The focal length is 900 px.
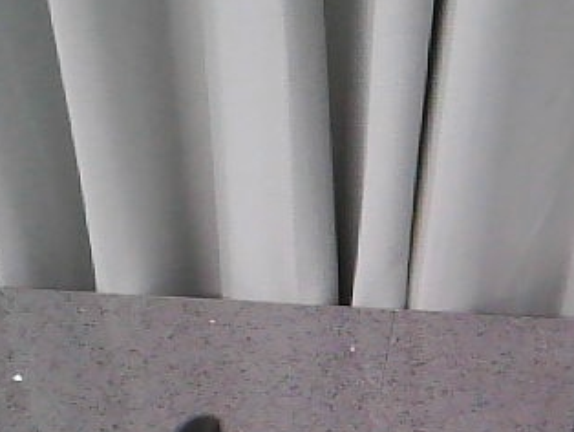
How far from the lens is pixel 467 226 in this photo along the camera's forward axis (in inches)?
24.48

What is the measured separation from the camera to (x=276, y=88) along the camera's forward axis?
1.945 ft

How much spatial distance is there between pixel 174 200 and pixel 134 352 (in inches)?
4.68

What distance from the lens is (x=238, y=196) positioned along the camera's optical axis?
660mm

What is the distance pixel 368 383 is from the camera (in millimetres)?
596

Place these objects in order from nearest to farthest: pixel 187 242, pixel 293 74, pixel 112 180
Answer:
pixel 293 74 < pixel 112 180 < pixel 187 242

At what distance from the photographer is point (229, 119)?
0.629m

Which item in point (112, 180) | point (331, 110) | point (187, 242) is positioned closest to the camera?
point (331, 110)

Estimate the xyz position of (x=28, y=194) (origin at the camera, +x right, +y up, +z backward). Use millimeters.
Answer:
(-194, 16, -714)

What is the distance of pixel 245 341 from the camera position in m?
0.645

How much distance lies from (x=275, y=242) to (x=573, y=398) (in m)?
0.237

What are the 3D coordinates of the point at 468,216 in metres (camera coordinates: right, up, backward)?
(0.126, -0.001, -0.617)

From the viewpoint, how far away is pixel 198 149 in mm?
668

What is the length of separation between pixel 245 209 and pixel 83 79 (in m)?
0.141

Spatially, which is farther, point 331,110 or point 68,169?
point 68,169

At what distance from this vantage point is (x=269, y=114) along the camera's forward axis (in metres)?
0.607

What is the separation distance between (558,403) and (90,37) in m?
0.386

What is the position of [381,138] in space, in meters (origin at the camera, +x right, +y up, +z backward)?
(0.062, 0.052, -0.596)

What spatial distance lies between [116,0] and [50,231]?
211 millimetres

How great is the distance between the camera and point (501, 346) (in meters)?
0.619

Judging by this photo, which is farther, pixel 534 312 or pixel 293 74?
pixel 534 312

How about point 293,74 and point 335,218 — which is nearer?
point 293,74

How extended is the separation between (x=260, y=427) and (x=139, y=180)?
0.685 ft
